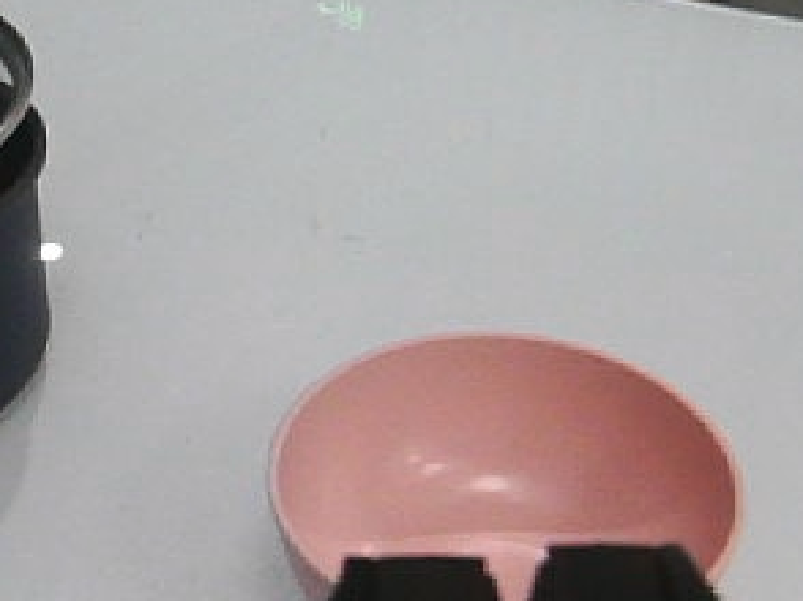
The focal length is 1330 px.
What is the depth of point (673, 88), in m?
0.774
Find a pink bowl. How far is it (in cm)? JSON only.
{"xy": [482, 446], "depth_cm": 45.3}
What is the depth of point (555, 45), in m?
0.817
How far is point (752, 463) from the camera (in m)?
0.489
